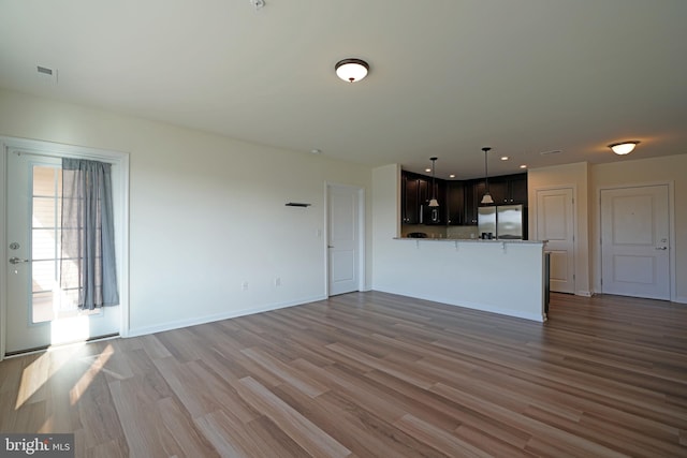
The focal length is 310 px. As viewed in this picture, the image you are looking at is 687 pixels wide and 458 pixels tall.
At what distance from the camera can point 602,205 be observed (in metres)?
5.97

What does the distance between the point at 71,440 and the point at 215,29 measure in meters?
2.72

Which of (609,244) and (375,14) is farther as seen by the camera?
(609,244)

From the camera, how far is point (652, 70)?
2561mm

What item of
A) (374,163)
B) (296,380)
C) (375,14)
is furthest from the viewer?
(374,163)

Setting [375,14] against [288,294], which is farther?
[288,294]

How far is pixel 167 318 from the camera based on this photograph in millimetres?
3848

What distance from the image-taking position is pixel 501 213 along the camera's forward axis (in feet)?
22.6

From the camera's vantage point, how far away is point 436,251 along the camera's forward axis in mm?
5438

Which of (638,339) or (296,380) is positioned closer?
(296,380)

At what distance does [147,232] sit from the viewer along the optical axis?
12.1 feet

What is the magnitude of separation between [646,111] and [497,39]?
8.47 feet

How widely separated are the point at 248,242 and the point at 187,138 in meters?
1.62

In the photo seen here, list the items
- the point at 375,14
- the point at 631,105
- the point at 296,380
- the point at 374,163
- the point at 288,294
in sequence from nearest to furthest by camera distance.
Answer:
1. the point at 375,14
2. the point at 296,380
3. the point at 631,105
4. the point at 288,294
5. the point at 374,163

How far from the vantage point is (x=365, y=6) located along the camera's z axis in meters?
1.87

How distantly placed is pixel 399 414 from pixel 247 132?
3.71 metres

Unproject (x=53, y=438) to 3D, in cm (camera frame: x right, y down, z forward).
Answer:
(-175, 126, 187)

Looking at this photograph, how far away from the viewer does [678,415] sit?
206cm

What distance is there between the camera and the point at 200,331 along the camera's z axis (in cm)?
377

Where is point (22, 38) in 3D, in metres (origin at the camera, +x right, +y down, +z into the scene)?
(-2.26, -1.35, 2.17)

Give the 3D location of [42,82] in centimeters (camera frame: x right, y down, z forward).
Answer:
(-271, -133, 278)

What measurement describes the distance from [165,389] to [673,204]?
7824 millimetres

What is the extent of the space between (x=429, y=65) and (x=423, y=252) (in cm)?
365
